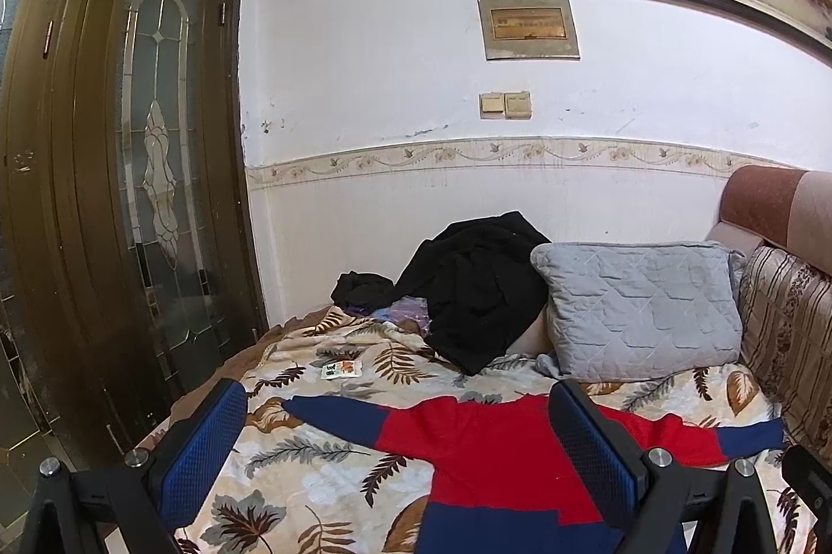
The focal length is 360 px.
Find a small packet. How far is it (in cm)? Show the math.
Location: (350, 367)
Edges: (321, 371), (361, 367)
Apparent span = √((361 - 321)² + (371 - 367)²) = 40 px
Real span ≈ 10.3 cm
Distance from the camera = focal length × real span / apparent span = 360 × 10.3 / 40 = 92.7 cm
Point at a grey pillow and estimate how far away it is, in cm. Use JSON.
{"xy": [636, 313], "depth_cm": 71.3}
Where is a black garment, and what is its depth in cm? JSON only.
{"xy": [478, 284], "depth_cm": 95.7}
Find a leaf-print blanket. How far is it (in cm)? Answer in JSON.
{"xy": [305, 527], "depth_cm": 42.1}
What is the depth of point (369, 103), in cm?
120.1
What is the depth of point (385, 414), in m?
0.695
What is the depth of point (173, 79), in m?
0.952
